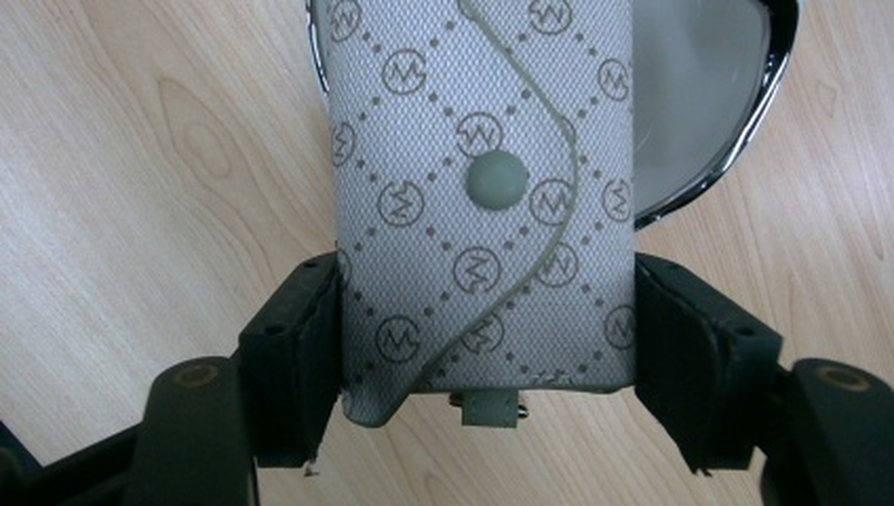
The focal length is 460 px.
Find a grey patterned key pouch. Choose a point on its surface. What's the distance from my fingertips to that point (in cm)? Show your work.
Where the fingertips would meet: pixel (482, 279), depth ≈ 11.2 cm
Grey patterned key pouch: pixel (481, 85), depth ≈ 8.0 cm
Ahead = object depth - fingertip depth = 8.0 - 11.2 = -3.2 cm
Right of the fingertips ≈ -0.3 cm
Down from the fingertips ≈ -3.6 cm
Distance = sqrt(ahead^2 + right^2 + down^2) = sqrt((-3.2)^2 + (-0.3)^2 + (-3.6)^2) = 4.8 cm
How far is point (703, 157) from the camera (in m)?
0.123
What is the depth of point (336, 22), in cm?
8.2
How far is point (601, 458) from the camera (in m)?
0.247
